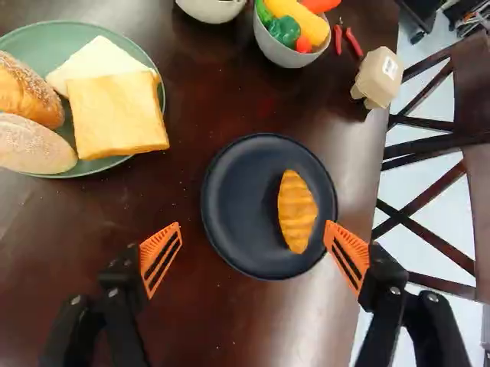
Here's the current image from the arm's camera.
1. open gripper how much for the golden ridged croissant? Tell me briefly.
Edge to edge, the golden ridged croissant spans 66mm.
2. Determine the distance from the green plate at (136, 47) to the round dark blue plate at (238, 207). Answer in a sentence.
The Euclidean distance from the green plate at (136, 47) to the round dark blue plate at (238, 207) measures 314mm.
3. Let me know the length of the golden ridged croissant. Answer in a sentence.
The actual length of the golden ridged croissant is close to 136mm.
